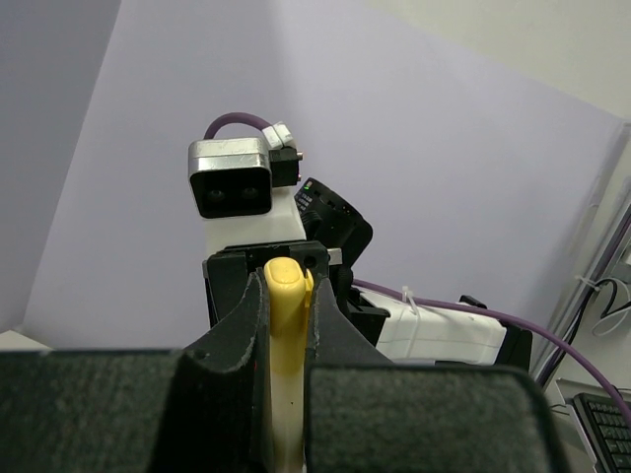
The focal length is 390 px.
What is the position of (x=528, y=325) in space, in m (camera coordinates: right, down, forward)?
(0.235, 0.095, 0.419)

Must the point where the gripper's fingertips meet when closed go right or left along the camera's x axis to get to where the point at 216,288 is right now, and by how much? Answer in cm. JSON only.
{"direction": "left", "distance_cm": 4.4}

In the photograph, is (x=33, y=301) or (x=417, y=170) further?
(x=33, y=301)

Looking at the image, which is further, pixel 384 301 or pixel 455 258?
pixel 455 258

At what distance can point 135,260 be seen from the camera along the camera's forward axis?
2.633 ft

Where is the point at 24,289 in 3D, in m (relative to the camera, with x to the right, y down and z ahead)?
(-0.619, 0.107, 0.815)

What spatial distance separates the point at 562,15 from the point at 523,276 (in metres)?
0.461

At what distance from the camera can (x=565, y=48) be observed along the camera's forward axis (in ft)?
2.172

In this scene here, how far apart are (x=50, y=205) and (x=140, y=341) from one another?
338 millimetres

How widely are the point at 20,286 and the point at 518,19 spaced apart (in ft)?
3.589

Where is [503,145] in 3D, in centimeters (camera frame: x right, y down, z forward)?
(34.1, -16.9, 69.1)

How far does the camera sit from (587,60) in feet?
2.172

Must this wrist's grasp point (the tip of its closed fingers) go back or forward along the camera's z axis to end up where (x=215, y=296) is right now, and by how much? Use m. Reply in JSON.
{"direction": "forward", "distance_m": 0.046}

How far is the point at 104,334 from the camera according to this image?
83.2 centimetres

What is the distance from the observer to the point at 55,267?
2.711 feet

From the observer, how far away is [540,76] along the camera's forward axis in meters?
0.671

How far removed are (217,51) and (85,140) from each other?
329 millimetres

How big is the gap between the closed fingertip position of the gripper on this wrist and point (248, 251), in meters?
0.066

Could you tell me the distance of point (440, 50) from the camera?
67.8 centimetres

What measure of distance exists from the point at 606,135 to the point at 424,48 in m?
0.358

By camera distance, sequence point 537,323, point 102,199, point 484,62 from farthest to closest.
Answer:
point 102,199, point 537,323, point 484,62

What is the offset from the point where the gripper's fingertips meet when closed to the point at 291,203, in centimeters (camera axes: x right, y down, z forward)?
(-0.7, -3.9, 7.8)

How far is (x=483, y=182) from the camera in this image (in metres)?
0.703

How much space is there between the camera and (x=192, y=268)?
0.790m

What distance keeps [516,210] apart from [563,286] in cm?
17.1

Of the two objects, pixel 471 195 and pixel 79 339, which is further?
pixel 79 339

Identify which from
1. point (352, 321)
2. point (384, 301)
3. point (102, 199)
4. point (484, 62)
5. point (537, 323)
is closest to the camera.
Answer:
point (352, 321)
